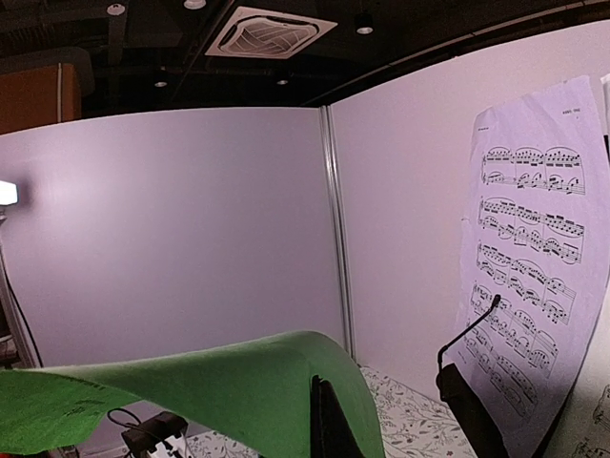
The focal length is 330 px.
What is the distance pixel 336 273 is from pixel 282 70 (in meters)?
3.170

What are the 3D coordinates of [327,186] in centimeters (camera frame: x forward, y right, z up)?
(108.6, 6.8, 13.6)

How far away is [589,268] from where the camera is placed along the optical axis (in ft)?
0.503

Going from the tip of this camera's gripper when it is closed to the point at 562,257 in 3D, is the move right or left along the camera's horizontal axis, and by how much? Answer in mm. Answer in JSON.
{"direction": "right", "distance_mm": 181}

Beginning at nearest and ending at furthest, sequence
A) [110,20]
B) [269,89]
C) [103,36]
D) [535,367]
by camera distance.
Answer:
[535,367]
[110,20]
[103,36]
[269,89]

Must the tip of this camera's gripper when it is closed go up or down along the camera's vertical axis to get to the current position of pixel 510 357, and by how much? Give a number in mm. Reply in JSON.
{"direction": "down", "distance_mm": 64}

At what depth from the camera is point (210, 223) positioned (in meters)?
0.879

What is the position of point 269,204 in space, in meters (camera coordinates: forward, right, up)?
(0.976, -0.115, 0.067)

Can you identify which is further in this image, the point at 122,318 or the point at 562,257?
the point at 122,318

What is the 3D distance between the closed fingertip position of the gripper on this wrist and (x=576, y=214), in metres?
0.201

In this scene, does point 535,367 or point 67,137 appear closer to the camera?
point 535,367

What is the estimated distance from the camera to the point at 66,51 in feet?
6.292

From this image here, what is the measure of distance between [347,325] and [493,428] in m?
0.933

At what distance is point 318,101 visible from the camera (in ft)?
14.673

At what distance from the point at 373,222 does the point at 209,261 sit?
496 millimetres

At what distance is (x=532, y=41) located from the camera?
1.473 feet

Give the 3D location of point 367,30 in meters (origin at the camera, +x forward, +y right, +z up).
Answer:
(2.520, 0.540, 1.766)

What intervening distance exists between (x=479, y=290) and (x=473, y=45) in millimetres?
3383

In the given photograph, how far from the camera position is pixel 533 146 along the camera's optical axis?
204 mm

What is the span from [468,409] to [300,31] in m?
2.991

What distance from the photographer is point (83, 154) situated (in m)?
0.678

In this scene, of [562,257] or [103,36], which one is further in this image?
[103,36]

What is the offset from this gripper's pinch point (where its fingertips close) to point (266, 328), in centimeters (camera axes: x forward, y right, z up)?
(89.7, -13.1, -26.9)

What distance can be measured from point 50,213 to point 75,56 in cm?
233.7

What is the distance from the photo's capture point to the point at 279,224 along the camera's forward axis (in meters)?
1.000

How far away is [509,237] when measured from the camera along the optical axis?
0.256 m

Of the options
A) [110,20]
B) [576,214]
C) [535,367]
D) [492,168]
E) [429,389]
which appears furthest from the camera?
[110,20]
